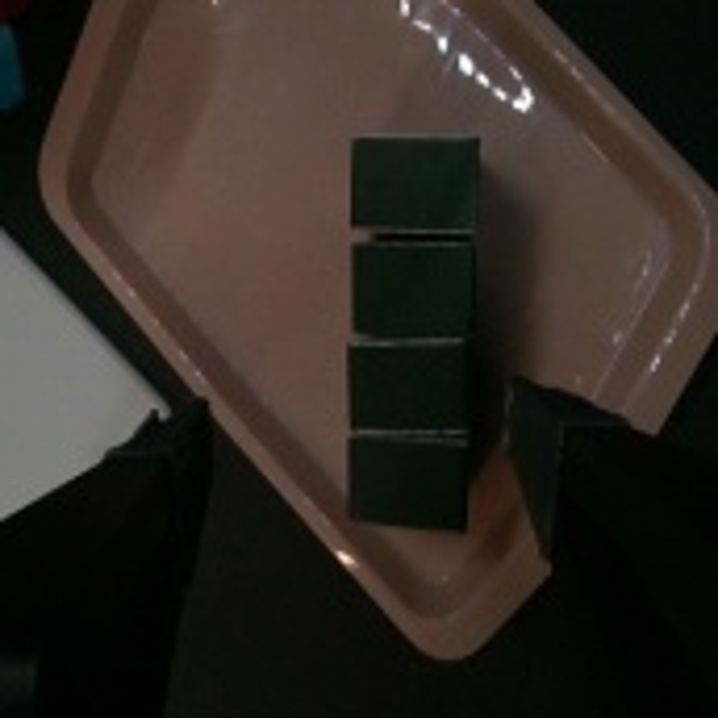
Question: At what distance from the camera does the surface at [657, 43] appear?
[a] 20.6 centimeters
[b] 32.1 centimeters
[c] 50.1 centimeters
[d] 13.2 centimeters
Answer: a

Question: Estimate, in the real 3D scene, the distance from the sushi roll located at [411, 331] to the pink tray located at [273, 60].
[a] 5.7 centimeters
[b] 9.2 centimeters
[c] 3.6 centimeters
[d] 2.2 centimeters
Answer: b

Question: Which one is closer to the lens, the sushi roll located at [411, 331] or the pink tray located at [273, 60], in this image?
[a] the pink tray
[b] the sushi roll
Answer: b

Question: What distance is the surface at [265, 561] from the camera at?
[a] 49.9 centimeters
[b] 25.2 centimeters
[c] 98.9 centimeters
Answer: b

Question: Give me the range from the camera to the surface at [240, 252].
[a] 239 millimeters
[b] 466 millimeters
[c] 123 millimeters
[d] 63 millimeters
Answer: a

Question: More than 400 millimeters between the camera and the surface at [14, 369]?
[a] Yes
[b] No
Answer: b

